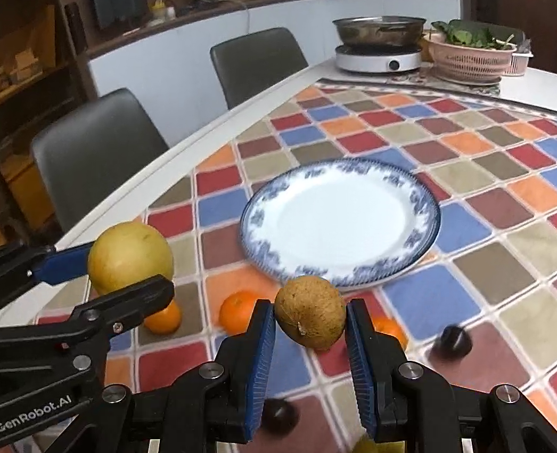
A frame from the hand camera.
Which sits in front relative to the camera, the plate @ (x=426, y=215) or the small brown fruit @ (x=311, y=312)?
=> small brown fruit
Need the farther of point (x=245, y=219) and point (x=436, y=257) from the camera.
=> point (x=245, y=219)
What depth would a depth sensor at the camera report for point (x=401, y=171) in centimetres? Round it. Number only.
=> 38
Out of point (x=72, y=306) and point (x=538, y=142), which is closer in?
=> point (x=72, y=306)
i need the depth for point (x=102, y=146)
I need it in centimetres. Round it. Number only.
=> 81
